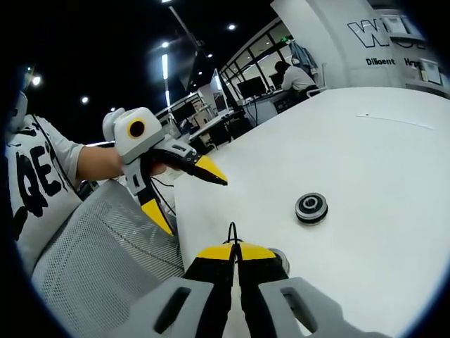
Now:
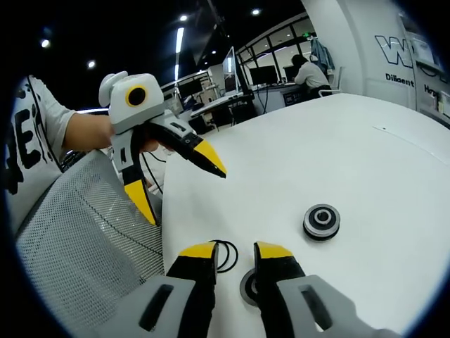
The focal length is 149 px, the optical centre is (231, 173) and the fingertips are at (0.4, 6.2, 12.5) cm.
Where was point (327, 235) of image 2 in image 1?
[317, 217]
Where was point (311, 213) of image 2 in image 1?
[300, 202]
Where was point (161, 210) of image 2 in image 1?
[176, 223]
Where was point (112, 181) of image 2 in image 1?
[129, 204]
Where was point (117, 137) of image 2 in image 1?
[127, 166]
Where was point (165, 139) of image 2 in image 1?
[169, 160]
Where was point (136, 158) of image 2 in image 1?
[147, 181]
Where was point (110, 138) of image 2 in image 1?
[121, 168]
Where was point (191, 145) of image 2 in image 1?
[192, 162]
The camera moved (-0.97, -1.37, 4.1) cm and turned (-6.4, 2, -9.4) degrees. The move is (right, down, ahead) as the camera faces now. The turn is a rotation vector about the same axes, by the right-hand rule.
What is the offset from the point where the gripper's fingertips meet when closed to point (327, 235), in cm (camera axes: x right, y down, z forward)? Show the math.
Match in image 1: (317, 217)
Lens distortion: too large to triangulate
Depth by eye ≈ 11.7 cm
Right of the camera ≈ 9.6 cm
Down from the camera ≈ 6.2 cm
From the fingertips = (right, down, depth) - fingertips = (9.6, 6.2, 11.7) - (0.4, 6.2, 12.5) = (9.2, 0.0, -0.8) cm
Between the fingers? no
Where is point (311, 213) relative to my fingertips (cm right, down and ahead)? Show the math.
Match in image 1: (300, 202)
Lens distortion: too large to triangulate
Depth by eye ≈ 14.3 cm
Right of the camera ≈ 8.8 cm
Down from the camera ≈ 4.4 cm
From the fingertips = (right, down, depth) - fingertips = (8.8, 4.4, 14.3) - (0.4, 6.2, 12.5) = (8.4, -1.8, 1.8) cm
Between the fingers? no
